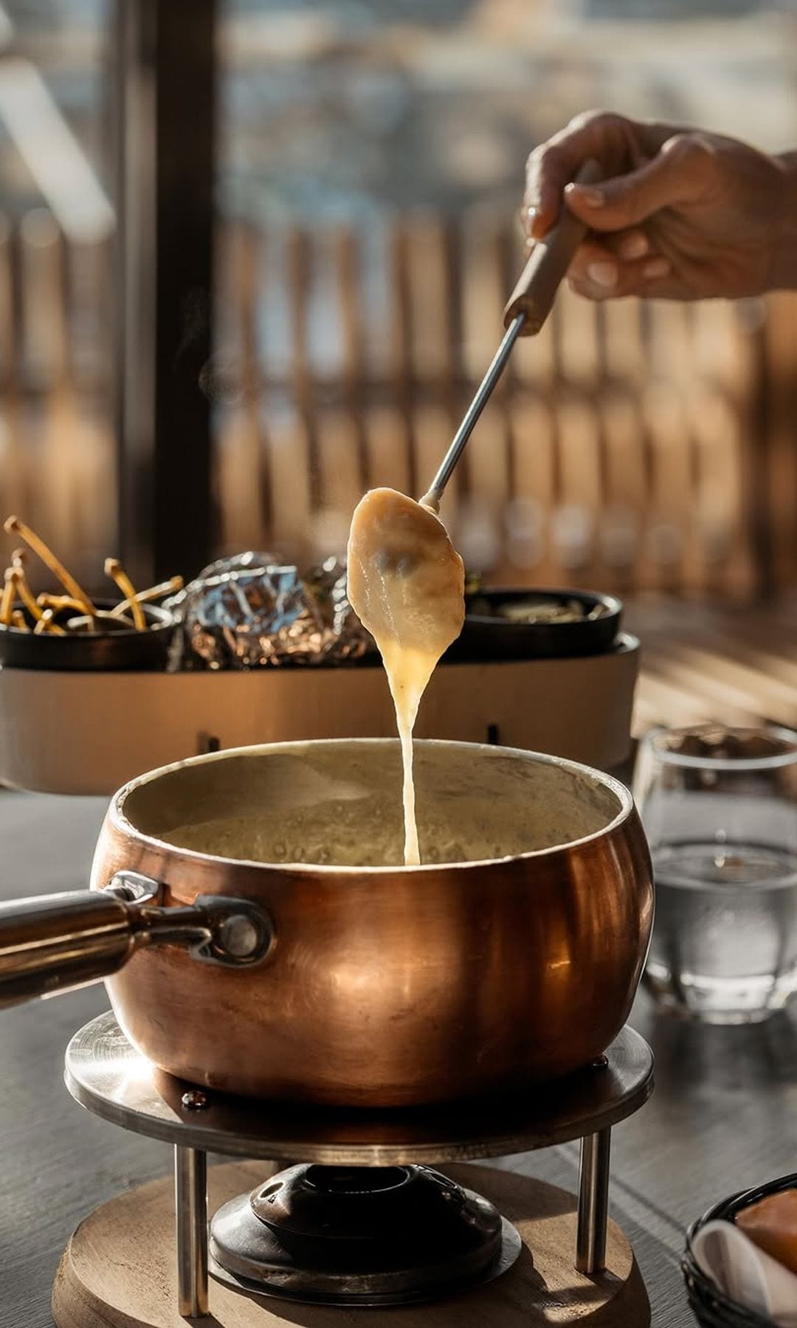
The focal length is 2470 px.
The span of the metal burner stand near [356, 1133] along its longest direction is 20 cm.
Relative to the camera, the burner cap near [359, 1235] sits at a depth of 92 cm.
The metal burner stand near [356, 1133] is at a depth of 84 cm.
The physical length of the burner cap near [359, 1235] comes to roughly 11 cm.
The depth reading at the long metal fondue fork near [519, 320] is 112 cm.
